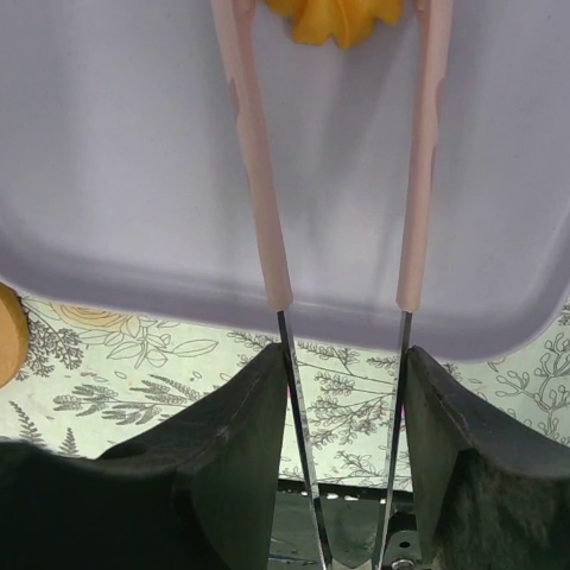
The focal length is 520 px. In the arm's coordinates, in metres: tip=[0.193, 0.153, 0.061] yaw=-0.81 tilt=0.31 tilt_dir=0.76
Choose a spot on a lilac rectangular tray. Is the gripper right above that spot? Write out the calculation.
Lilac rectangular tray: pixel (71, 89)
Where the gripper would land: (346, 261)
Error right in the image ≈ -0.087 m
Error up in the image ≈ 0.064 m
Image right, in the arm's axes = (cos(yaw), sin(yaw)) = (cos(-0.81), sin(-0.81)) = (0.689, -0.724)
Image up, in the arm's axes = (-sin(yaw), cos(yaw)) = (0.724, 0.689)
Move = error right · image right + error up · image up = -0.087 · (0.689, -0.724) + 0.064 · (0.724, 0.689) = (-0.014, 0.107) m
Goal = tip + move = (0.193, 0.153) + (-0.014, 0.107) = (0.179, 0.260) m
Distance to move = √((-0.014)² + 0.107²) = 0.108 m
Lined up (within 0.02 m)? 0.108 ≥ 0.02, so no
